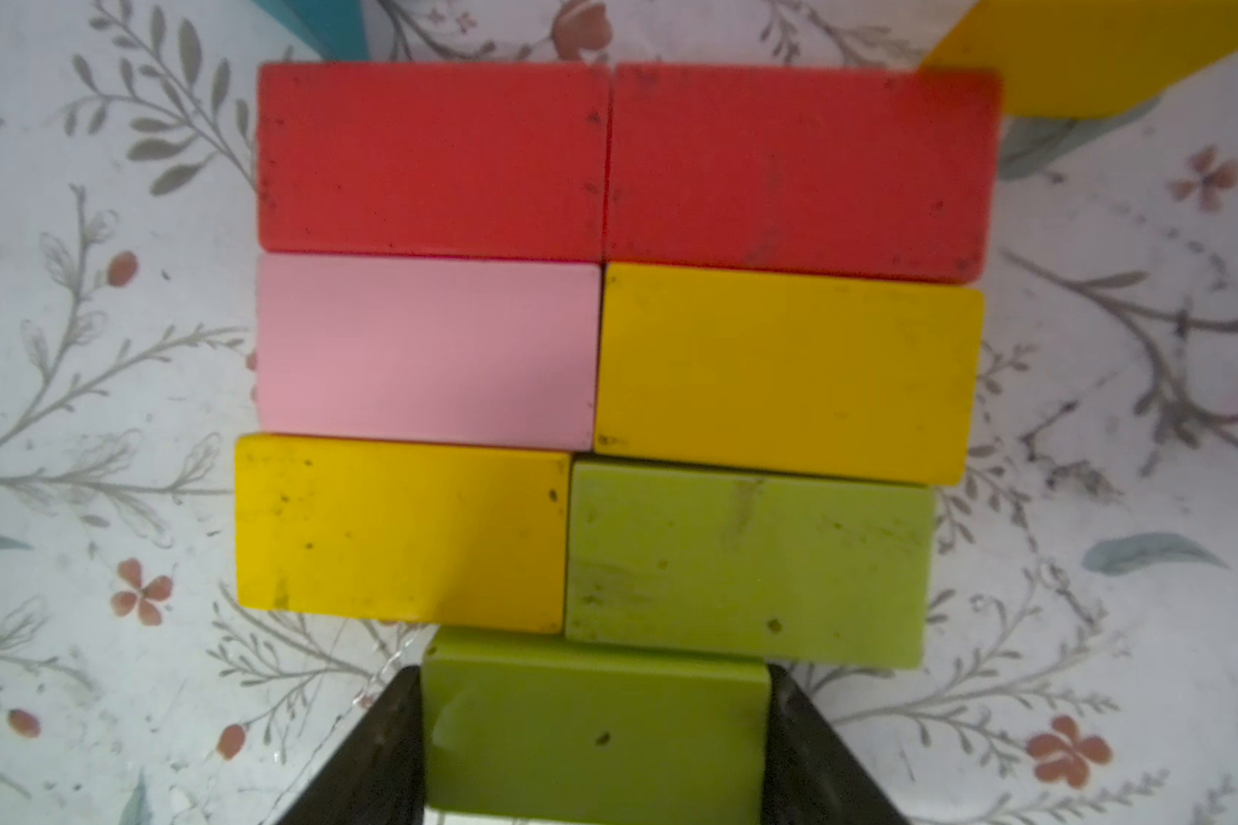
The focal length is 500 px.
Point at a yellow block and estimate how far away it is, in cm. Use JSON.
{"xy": [609, 350], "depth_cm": 8.3}
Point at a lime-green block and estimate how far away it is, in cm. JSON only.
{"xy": [593, 742], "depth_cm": 8.5}
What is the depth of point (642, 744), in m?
0.085
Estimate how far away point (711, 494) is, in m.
0.083
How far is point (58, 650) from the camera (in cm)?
11.0
